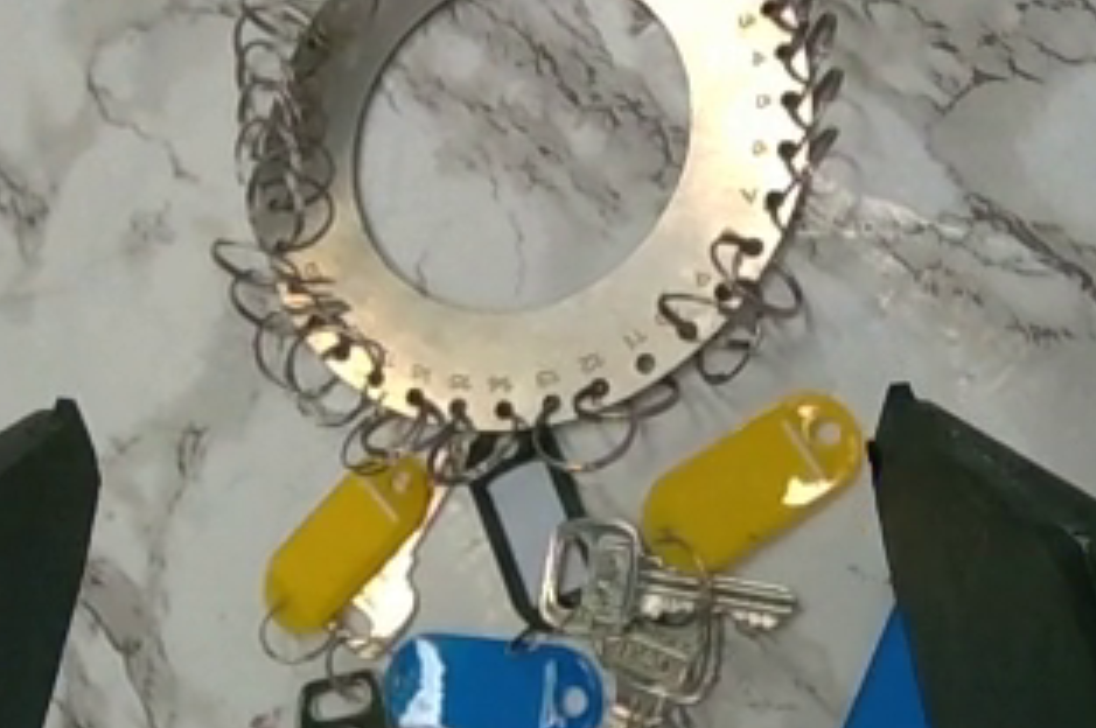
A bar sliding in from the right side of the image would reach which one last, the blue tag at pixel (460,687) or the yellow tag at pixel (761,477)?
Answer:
the blue tag
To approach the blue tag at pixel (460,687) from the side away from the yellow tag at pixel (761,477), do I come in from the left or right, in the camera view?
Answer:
left
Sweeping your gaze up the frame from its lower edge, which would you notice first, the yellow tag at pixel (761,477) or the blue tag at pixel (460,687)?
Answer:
the blue tag
